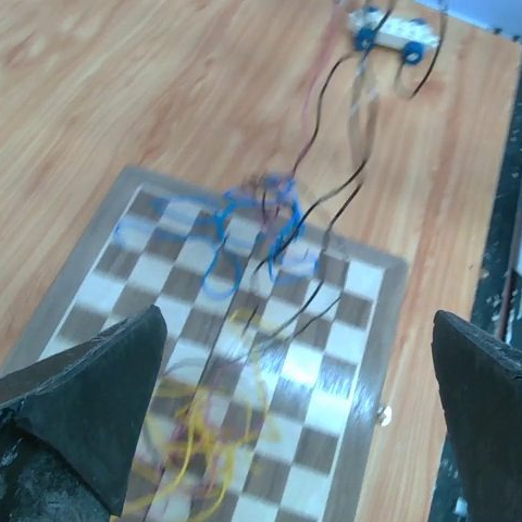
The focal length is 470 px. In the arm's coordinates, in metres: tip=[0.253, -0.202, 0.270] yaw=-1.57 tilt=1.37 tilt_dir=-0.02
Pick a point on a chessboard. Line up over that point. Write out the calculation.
Chessboard: pixel (266, 392)
Spot straight below the gripper: (257, 429)
Gap right in the picture: about 0.006 m
Gap up in the picture: about 0.029 m
Picture right, in the arm's axes = (cos(yaw), sin(yaw)) = (cos(-1.57), sin(-1.57)) = (0.001, -1.000)
Picture up, in the arm's axes = (-sin(yaw), cos(yaw)) = (1.000, 0.001)
Move = gap right * picture right + gap up * picture up = 0.006 * (0.001, -1.000) + 0.029 * (1.000, 0.001) = (0.029, -0.006) m
Target = tip + move = (0.253, -0.202) + (0.029, -0.006) = (0.282, -0.208) m
Distance to move = sqrt(0.029^2 + (-0.006)^2) = 0.030 m
Lined up to begin with (within 0.02 m)? 0.030 >= 0.02, so no
